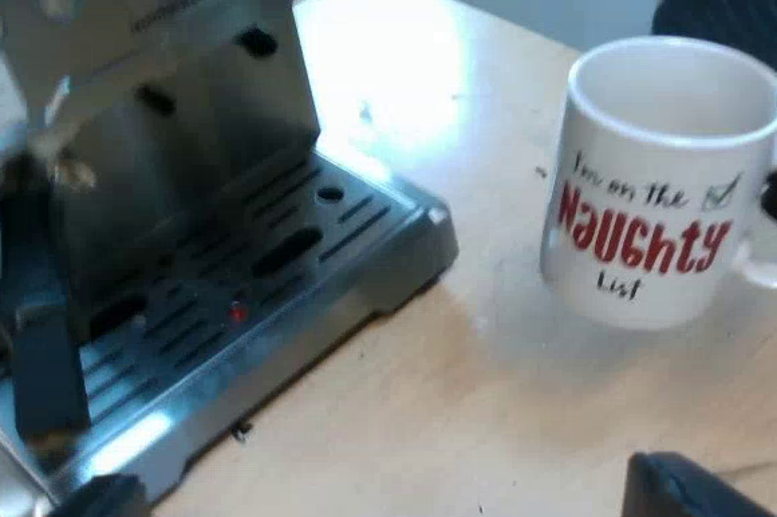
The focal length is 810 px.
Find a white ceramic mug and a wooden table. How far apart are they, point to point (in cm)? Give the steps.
White ceramic mug: pixel (650, 188), depth ≈ 30.3 cm
Wooden table: pixel (456, 442), depth ≈ 47.5 cm
Gap across the image ≈ 12.7 cm
Depth gap = 47.5 − 30.3 = 17.2 cm
Distance = √(gap across the image² + depth gap²) = √(12.7² + 17.2²) = 21.4 cm
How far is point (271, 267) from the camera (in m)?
0.50
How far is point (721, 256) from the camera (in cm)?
33.0
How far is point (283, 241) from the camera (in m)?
0.51
